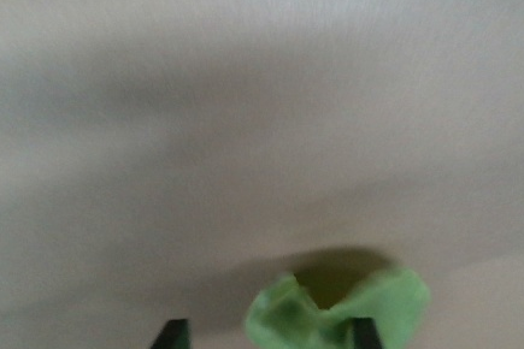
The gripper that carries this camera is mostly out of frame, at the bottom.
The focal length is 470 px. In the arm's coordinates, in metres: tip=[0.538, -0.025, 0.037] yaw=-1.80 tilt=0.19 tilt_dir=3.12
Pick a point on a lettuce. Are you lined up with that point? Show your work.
Lettuce: pixel (329, 341)
Going straight down, the gripper lands at: (271, 333)
Gap right in the picture: about 0.021 m
Gap up in the picture: about -0.002 m
Picture right, in the arm's axes = (cos(yaw), sin(yaw)) = (cos(-1.80), sin(-1.80)) = (-0.227, -0.974)
Picture up, in the arm's axes = (-sin(yaw), cos(yaw)) = (0.974, -0.227)
Move = gap right * picture right + gap up * picture up = 0.021 * (-0.227, -0.974) + (-0.002) * (0.974, -0.227) = (-0.007, -0.020) m
New position = tip + move = (0.538, -0.025) + (-0.007, -0.020) = (0.531, -0.045) m
Distance to move = sqrt((-0.007)^2 + (-0.020)^2) = 0.021 m
Lined up (within 0.02 m)? 0.021 >= 0.02, so no
